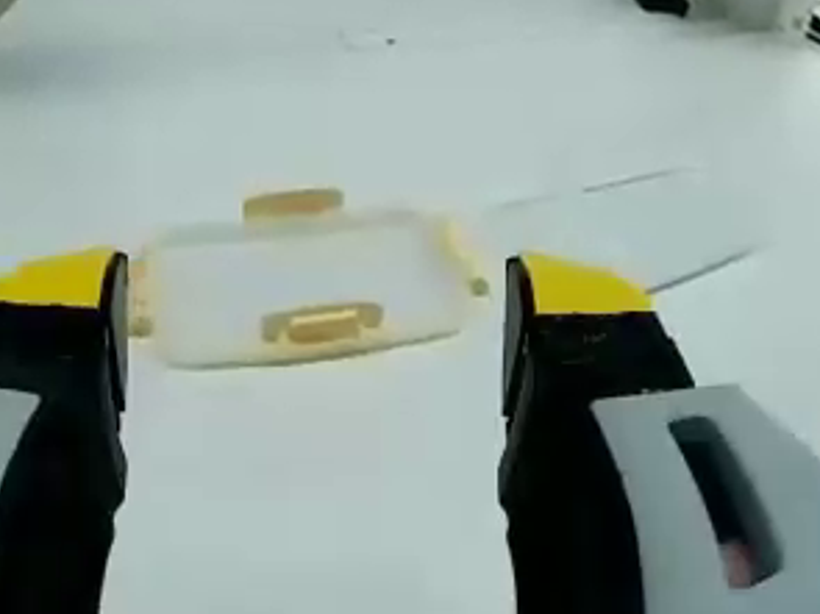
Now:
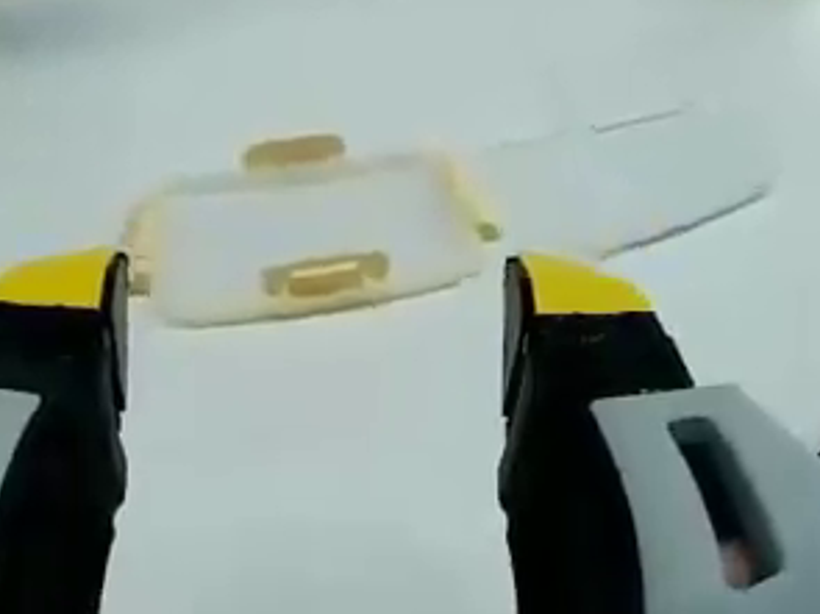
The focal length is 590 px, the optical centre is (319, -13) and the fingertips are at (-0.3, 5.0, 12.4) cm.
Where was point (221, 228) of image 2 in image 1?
[221, 277]
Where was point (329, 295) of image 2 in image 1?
[326, 343]
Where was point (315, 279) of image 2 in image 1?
[313, 326]
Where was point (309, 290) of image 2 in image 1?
[307, 337]
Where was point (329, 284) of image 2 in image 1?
[326, 332]
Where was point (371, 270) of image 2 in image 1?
[367, 320]
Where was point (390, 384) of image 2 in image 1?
[385, 428]
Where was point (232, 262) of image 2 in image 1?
[230, 309]
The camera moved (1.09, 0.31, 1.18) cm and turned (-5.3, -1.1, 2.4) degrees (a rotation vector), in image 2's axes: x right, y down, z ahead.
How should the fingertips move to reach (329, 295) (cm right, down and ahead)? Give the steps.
Same point in image 1: (326, 343)
Lens distortion: too large to triangulate
Depth ≈ 25.4 cm
Right of the camera ≈ 0.5 cm
Down from the camera ≈ 14.7 cm
Offset = (right, down, depth) - fingertips = (0.5, 14.7, 25.4) - (-0.3, 5.0, 12.4) = (0.8, 9.7, 13.0) cm
Between the fingers? no
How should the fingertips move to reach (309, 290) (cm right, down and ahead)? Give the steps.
Same point in image 1: (307, 337)
Lens distortion: too large to triangulate
Depth ≈ 25.1 cm
Right of the camera ≈ -0.4 cm
Down from the camera ≈ 14.2 cm
Offset = (right, down, depth) - fingertips = (-0.4, 14.2, 25.1) - (-0.3, 5.0, 12.4) = (-0.1, 9.2, 12.7) cm
Between the fingers? no
